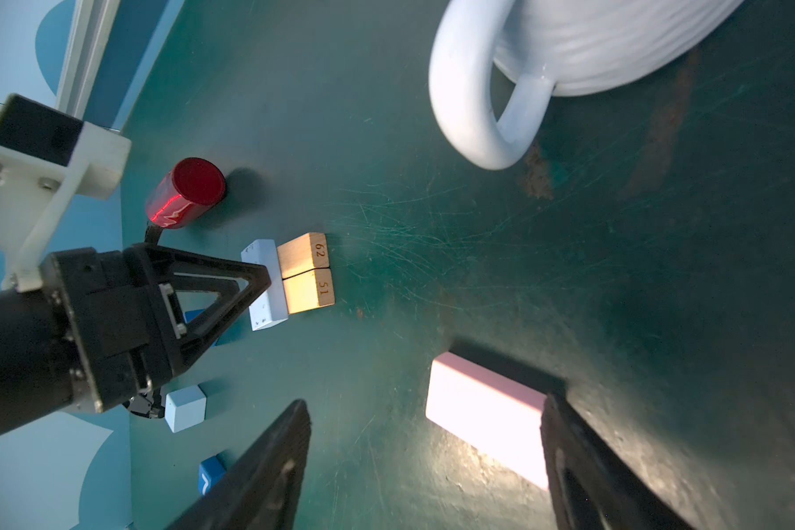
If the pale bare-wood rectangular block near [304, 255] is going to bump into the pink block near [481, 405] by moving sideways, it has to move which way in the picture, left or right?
Right

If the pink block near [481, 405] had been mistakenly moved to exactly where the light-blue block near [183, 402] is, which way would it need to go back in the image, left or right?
Right

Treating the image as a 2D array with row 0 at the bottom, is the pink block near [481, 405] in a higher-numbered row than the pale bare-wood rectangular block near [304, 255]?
No

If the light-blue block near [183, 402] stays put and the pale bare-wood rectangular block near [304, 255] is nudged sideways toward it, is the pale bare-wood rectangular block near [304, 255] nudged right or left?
Left

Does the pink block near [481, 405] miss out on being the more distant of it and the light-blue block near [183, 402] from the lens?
Yes

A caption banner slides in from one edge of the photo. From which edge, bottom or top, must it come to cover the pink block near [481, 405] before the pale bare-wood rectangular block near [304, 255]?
Bottom

